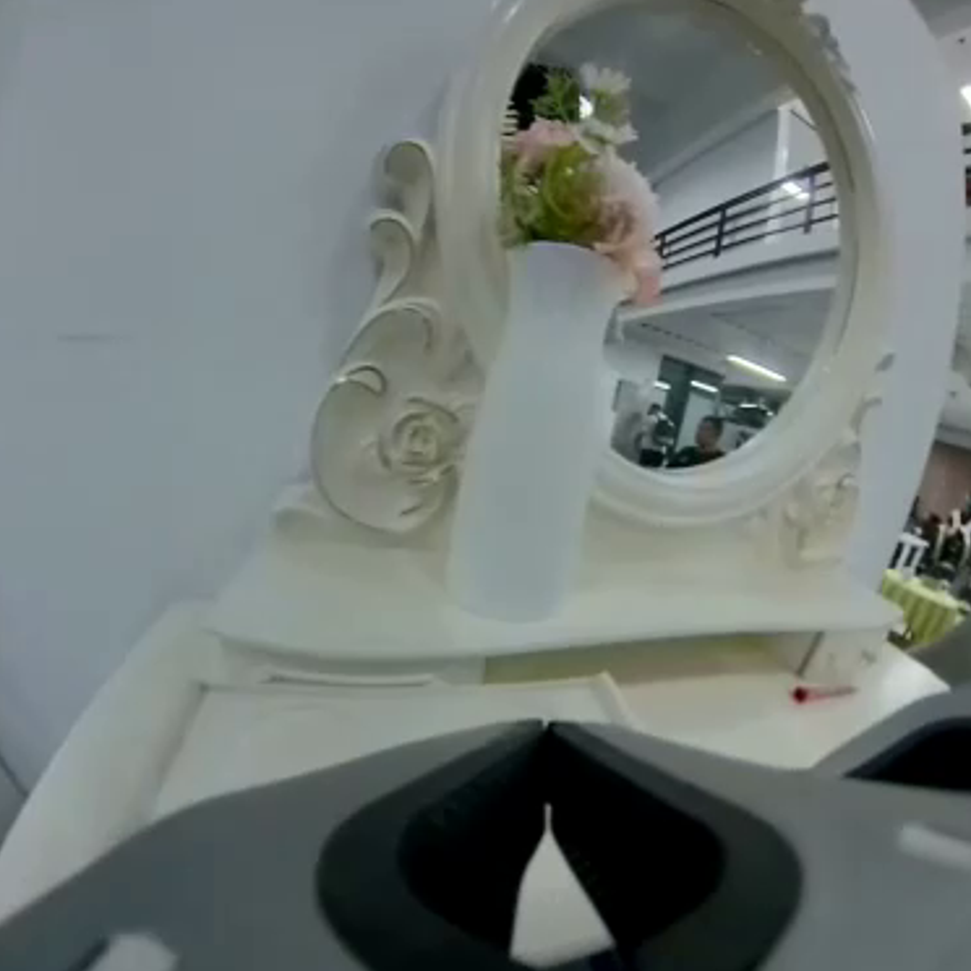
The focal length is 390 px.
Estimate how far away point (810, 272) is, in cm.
272.5
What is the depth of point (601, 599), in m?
0.325
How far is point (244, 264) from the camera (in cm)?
24.3
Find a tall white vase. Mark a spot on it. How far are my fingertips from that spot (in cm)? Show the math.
Where the fingertips would meet: at (563, 706), depth: about 11.0 cm
Tall white vase: at (536, 442), depth: about 24.1 cm
Forward = object depth - fingertip depth = 24.1 - 11.0 = 13.1 cm
Right of the fingertips: about -0.8 cm
Down from the fingertips: about -10.5 cm
Distance = sqrt(forward^2 + right^2 + down^2) = sqrt(13.1^2 + (-0.8)^2 + (-10.5)^2) = 16.8 cm
